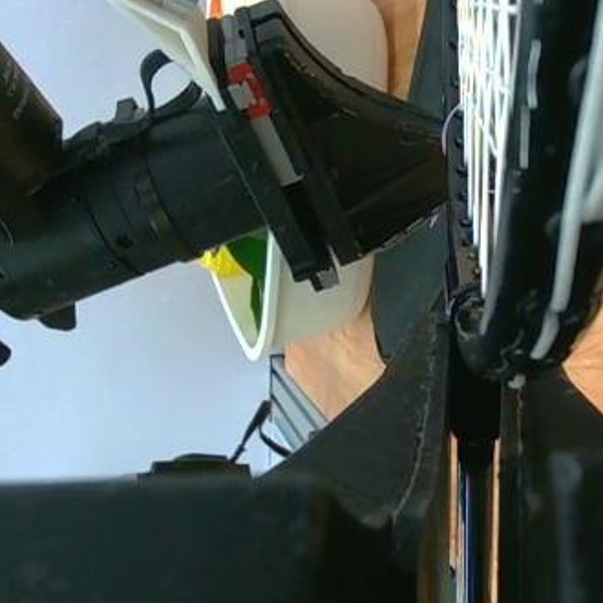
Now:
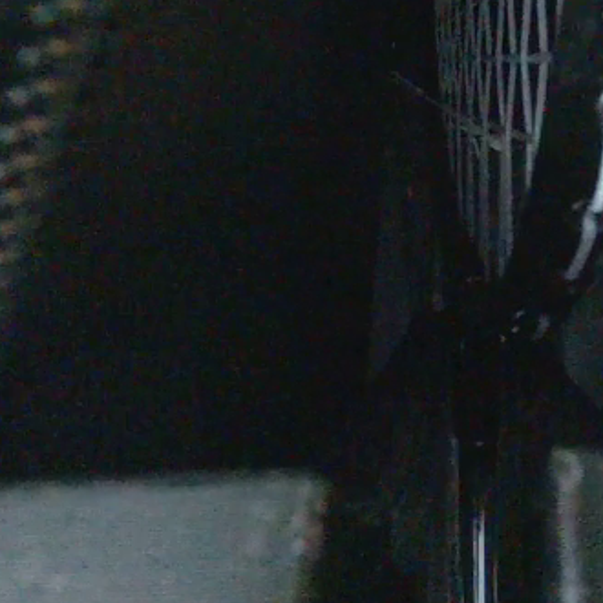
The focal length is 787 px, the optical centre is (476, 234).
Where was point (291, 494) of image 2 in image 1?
on the gripper
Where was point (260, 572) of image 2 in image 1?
on the gripper
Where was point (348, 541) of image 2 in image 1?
on the gripper
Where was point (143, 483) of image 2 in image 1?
on the gripper
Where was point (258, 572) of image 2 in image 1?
on the gripper
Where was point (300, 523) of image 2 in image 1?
on the gripper
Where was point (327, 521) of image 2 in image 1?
on the gripper
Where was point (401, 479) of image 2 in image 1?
on the gripper
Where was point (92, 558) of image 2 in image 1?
on the gripper
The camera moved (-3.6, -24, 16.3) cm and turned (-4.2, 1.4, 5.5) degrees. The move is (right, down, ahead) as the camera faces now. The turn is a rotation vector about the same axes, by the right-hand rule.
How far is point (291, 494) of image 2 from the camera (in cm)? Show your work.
Match in image 1: it moves with the camera, so can't triangulate
Depth by eye ≈ 3.7 cm
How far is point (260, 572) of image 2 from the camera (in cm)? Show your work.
Match in image 1: it moves with the camera, so can't triangulate
Depth by eye ≈ 3.4 cm
